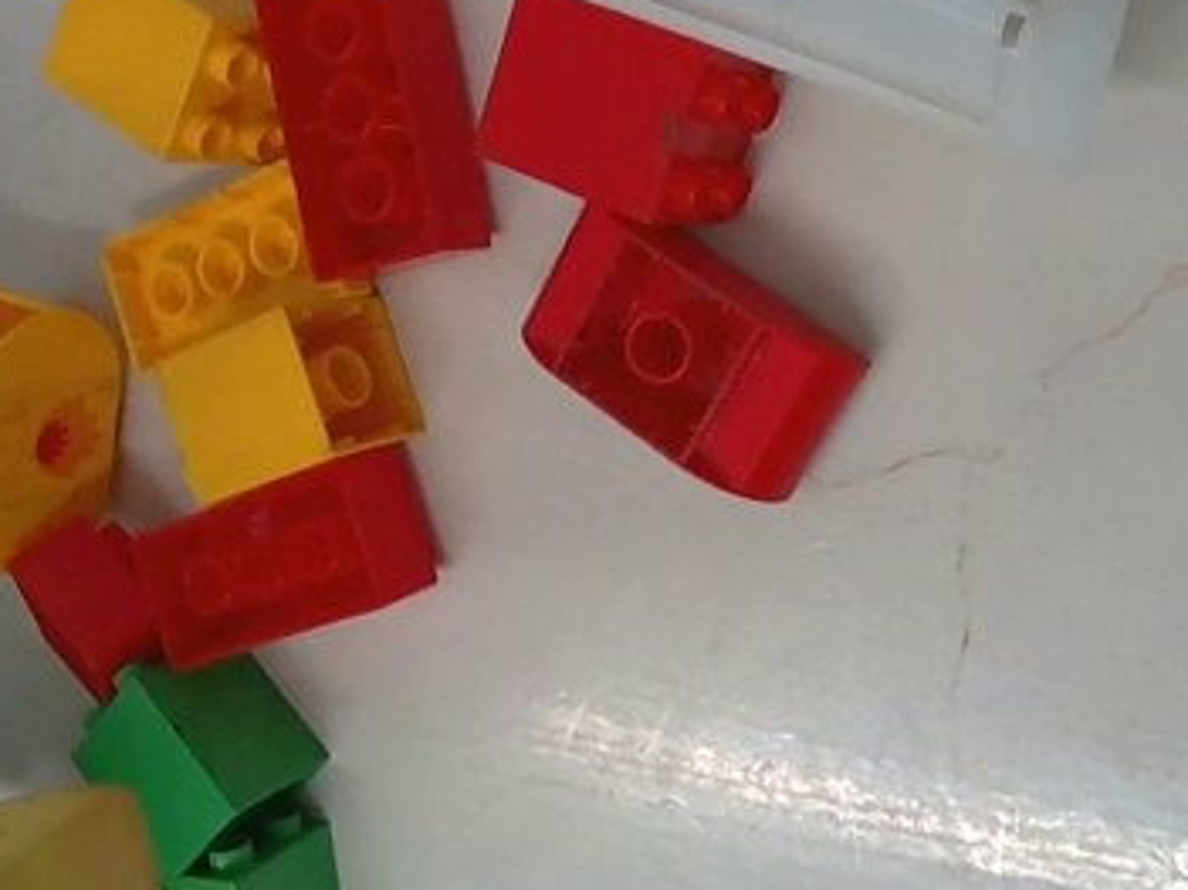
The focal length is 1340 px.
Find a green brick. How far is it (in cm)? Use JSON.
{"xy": [211, 739], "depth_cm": 29.0}
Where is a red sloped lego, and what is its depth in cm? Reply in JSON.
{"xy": [644, 323], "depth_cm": 23.9}
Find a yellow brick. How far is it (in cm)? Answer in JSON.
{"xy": [157, 35], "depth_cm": 26.4}
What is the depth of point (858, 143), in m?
0.241
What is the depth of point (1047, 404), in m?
0.233
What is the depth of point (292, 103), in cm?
26.4
